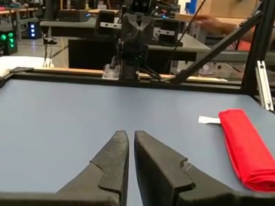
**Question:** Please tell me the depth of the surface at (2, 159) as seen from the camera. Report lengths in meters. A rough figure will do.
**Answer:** About 0.38m.

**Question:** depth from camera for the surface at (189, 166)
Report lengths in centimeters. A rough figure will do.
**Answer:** About 7cm.

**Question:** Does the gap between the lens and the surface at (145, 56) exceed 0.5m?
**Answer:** Yes

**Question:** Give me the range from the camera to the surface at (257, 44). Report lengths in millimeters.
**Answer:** It's 726mm away.

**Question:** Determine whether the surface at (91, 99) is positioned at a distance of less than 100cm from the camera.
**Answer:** Yes

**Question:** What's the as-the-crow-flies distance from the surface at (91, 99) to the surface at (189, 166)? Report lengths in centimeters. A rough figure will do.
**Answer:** Approximately 59cm.

